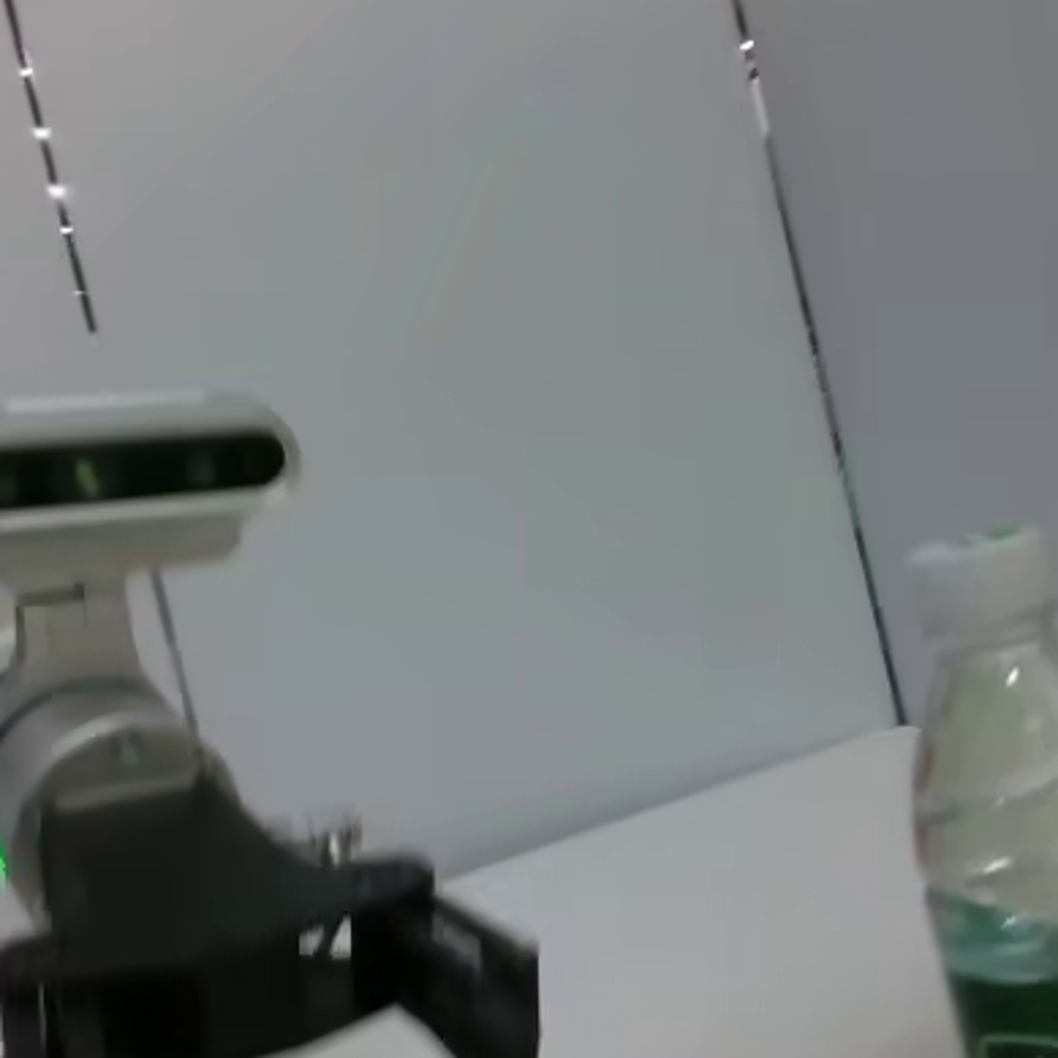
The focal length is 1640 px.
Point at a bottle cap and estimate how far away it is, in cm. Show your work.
Location: (985, 583)
Edges: (916, 595), (1047, 570)
Apparent size = √((1047 − 916)² + (595 − 570)²) = 133 px
Actual size ≈ 3.0 cm
Depth = focal length × actual size ÷ apparent size = 1640 × 3.0 ÷ 133 = 37.0 cm
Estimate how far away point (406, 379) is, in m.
0.91
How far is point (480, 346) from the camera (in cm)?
92.5
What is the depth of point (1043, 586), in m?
0.38
